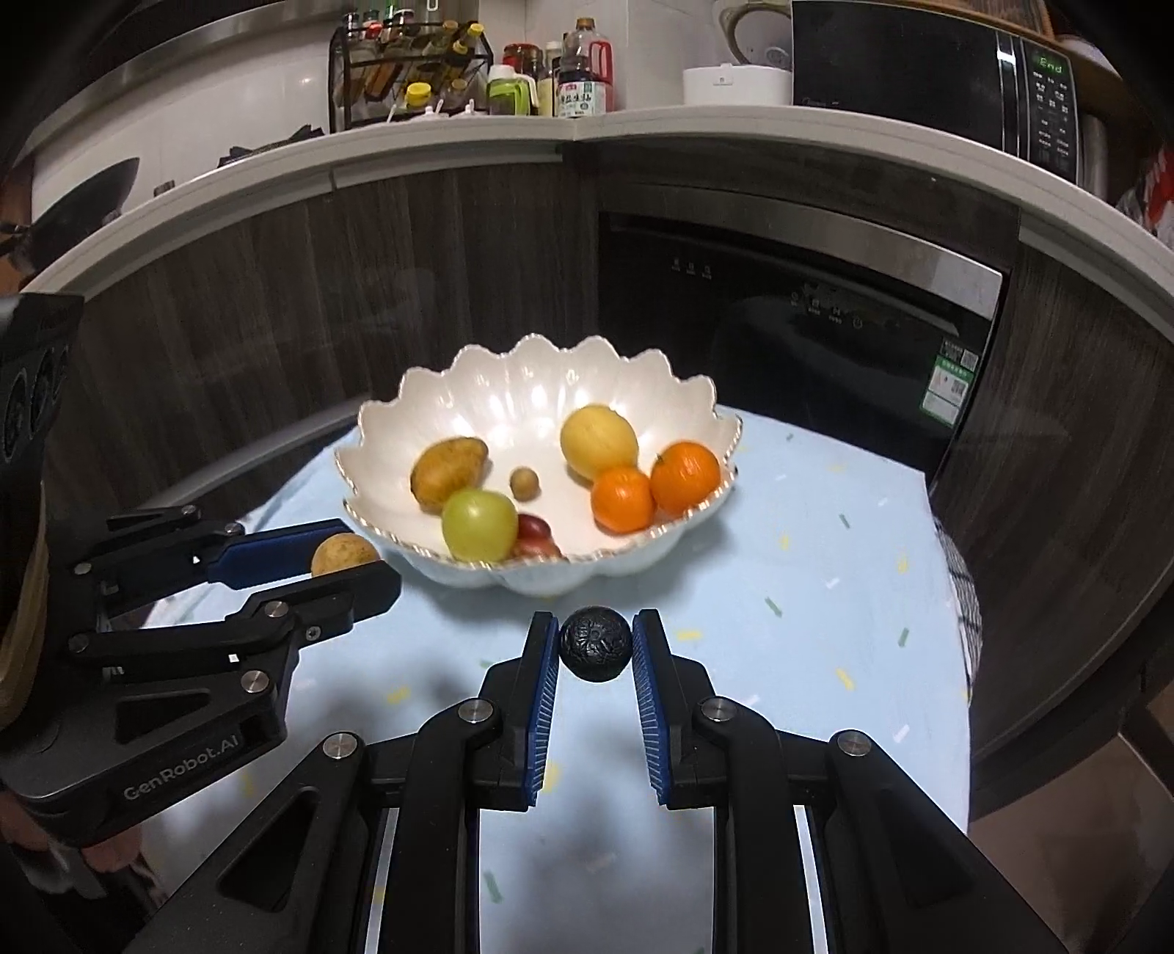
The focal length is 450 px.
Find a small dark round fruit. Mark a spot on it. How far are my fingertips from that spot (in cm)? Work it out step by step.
Where the fingertips would meet: pixel (597, 630), depth ≈ 12.9 cm
Small dark round fruit: pixel (593, 637), depth ≈ 11.4 cm
Forward = object depth - fingertip depth = 11.4 - 12.9 = -1.5 cm
Right of the fingertips ≈ -0.1 cm
Down from the fingertips ≈ -0.2 cm
Straight-line distance = √(forward² + right² + down²) = √((-1.5)² + (-0.1)² + (-0.2)²) = 1.5 cm
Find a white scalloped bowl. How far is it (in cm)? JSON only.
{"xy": [515, 398], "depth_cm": 40.0}
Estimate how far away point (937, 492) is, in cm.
39.2
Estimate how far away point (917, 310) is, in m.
0.332
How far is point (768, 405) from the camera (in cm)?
54.7
